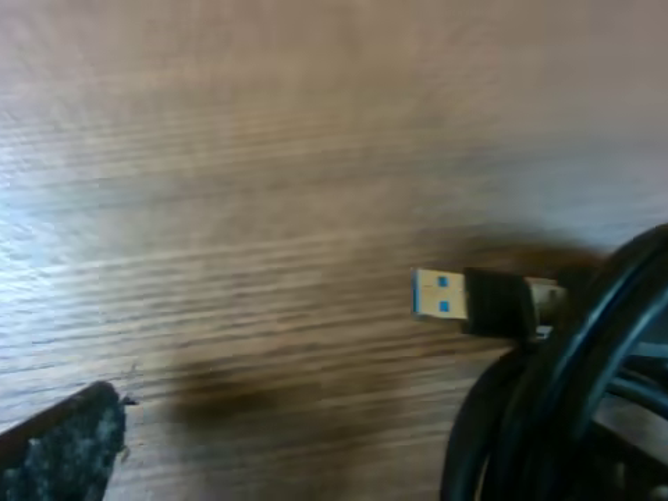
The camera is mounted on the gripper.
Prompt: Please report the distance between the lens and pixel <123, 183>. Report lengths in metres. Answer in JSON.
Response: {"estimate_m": 0.113}

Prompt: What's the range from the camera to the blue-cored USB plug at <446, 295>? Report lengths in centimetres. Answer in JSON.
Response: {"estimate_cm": 12.1}

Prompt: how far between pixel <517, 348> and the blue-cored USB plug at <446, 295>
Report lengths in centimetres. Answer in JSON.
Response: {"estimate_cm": 2.2}

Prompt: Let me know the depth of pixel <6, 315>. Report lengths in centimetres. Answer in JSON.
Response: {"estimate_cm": 10.9}

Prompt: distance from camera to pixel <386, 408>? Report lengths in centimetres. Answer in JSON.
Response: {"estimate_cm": 12.2}

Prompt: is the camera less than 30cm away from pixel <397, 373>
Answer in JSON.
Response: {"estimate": true}

